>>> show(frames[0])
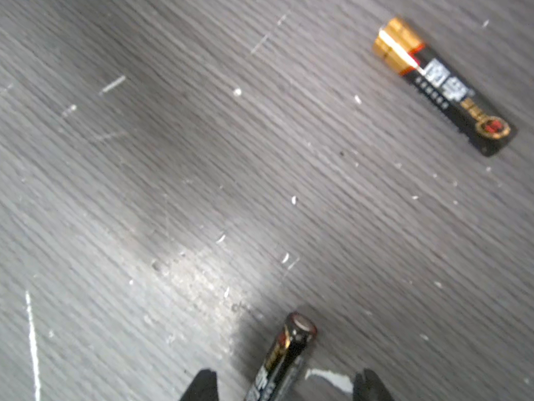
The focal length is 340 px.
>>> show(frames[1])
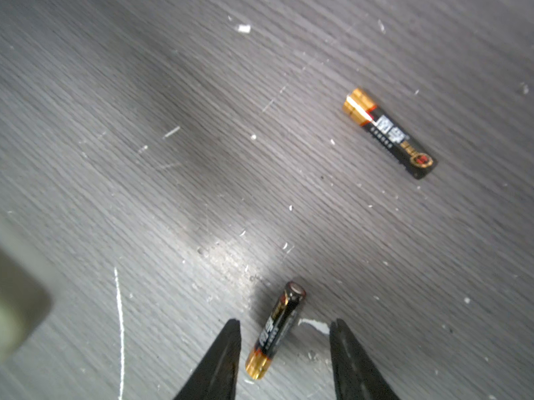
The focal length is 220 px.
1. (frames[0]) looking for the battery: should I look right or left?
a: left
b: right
b
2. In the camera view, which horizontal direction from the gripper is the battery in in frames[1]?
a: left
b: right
b
